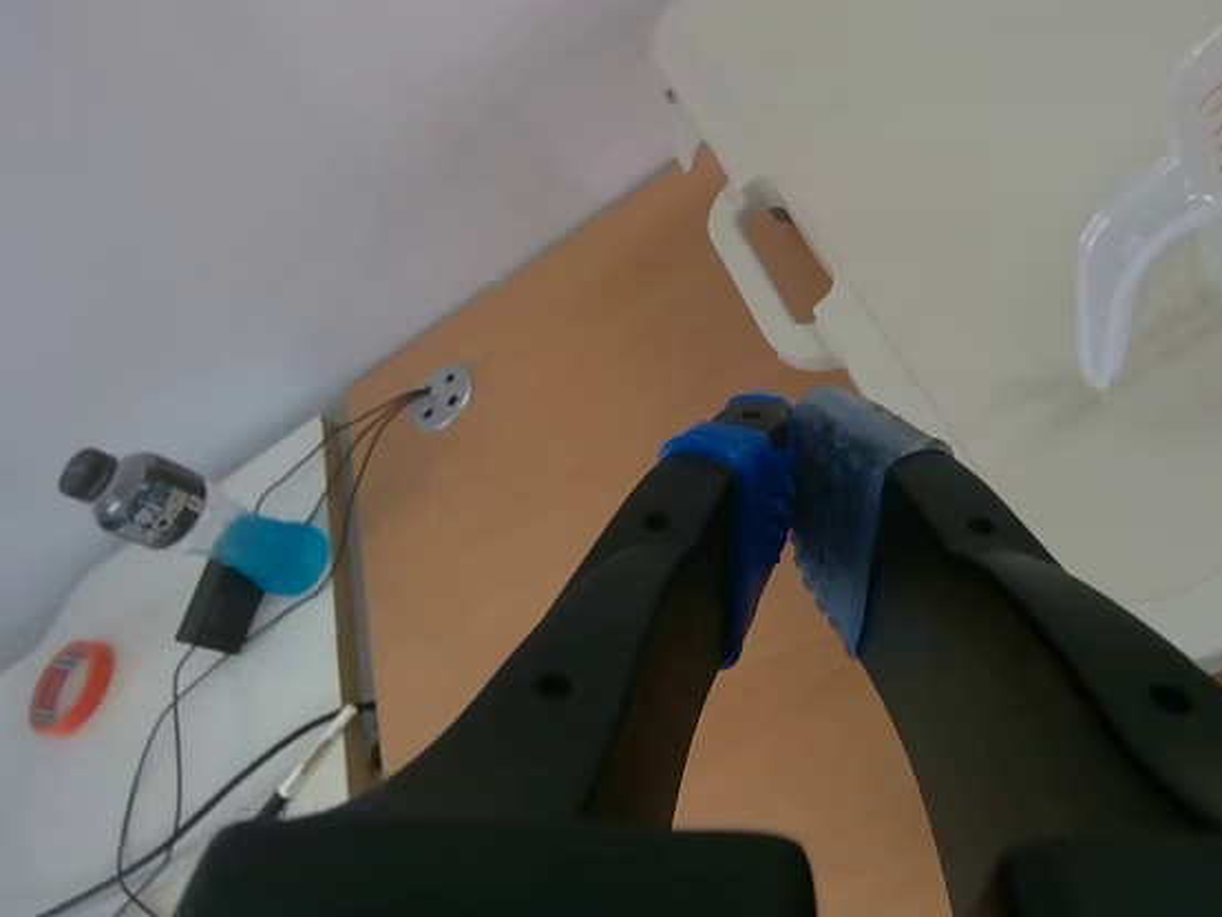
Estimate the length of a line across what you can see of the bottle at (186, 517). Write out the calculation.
Real size ≈ 22.3 cm
Endpoints: (68, 463), (317, 578)
Size in pixels = √((317 - 68)² + (578 - 463)²) = 274 px
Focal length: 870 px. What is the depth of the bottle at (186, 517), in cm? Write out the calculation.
Distance from the camera = focal length × real size / size in pixels = 870 × 22.3 / 274 = 70.8 cm
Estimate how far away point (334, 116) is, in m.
0.73
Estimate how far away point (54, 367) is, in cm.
79.6
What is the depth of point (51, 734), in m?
0.85
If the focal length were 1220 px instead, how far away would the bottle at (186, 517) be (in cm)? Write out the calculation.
Distance from the camera = focal length × real size / size in pixels = 1220 × 22.3 / 274 = 99.3 cm
